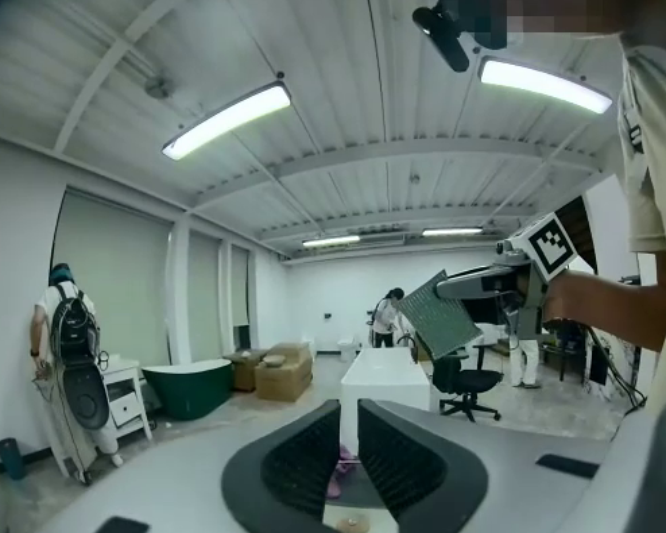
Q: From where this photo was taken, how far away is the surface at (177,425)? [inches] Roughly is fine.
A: ~60 inches.
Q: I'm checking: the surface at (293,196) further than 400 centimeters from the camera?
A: No.
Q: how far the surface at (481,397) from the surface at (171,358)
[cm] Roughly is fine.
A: ~423 centimeters.
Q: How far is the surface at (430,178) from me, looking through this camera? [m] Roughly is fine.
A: ~2.74 meters.
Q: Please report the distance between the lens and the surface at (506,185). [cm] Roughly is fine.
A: ~257 centimeters.
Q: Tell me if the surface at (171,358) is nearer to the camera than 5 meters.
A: Yes.
